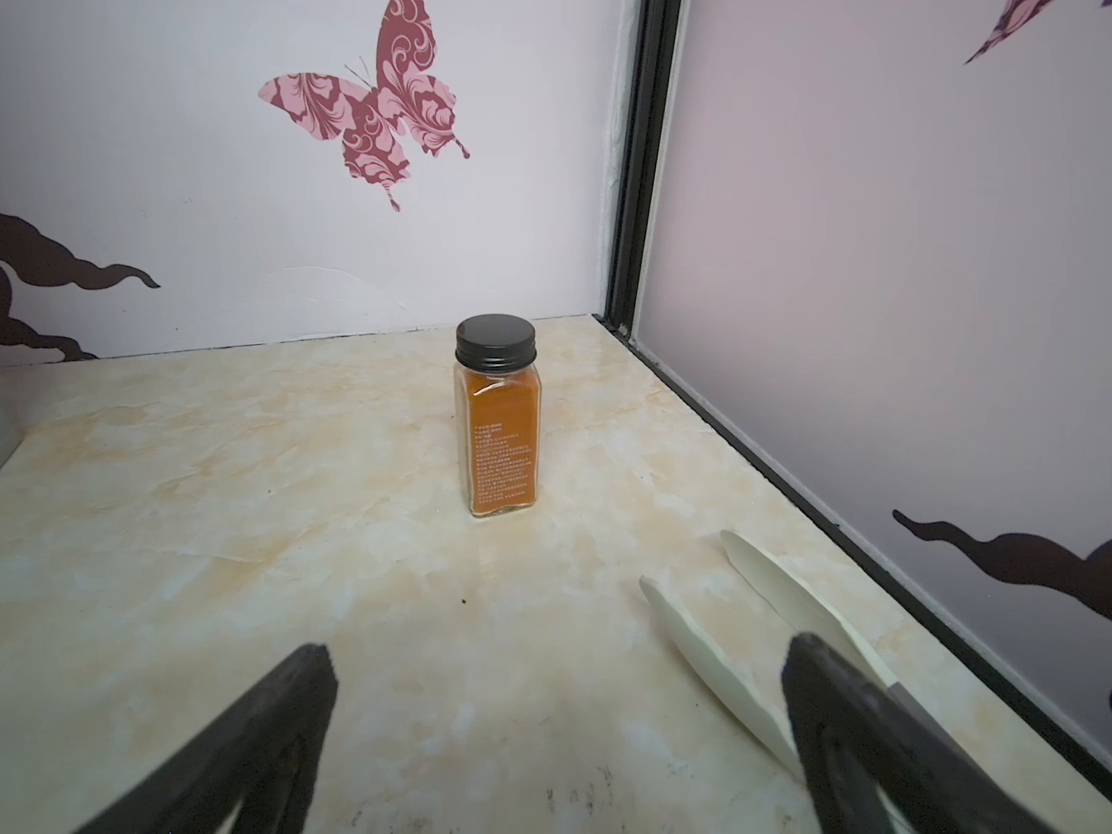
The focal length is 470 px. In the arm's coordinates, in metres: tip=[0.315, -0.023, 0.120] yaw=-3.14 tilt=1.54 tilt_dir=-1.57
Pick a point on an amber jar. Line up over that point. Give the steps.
Amber jar: pixel (495, 340)
Spot straight below the gripper: below the image
Offset right in the image ≈ -0.029 m
Offset up in the image ≈ 0.164 m
Image right, in the arm's axes = (cos(yaw), sin(yaw)) = (cos(-3.14), sin(-3.14)) = (-1.000, -0.002)
Image up, in the arm's axes = (-sin(yaw), cos(yaw)) = (0.002, -1.000)
Move = offset right * image right + offset up * image up = -0.029 * (-1.000, -0.002) + 0.164 * (0.002, -1.000) = (0.029, -0.164) m
New position = tip + move = (0.315, -0.023) + (0.029, -0.164) = (0.344, -0.187) m
Length of the move = sqrt(0.029^2 + (-0.164)^2) = 0.167 m
Lined up before the move (within 0.02 m)? 0.167 >= 0.02, so no
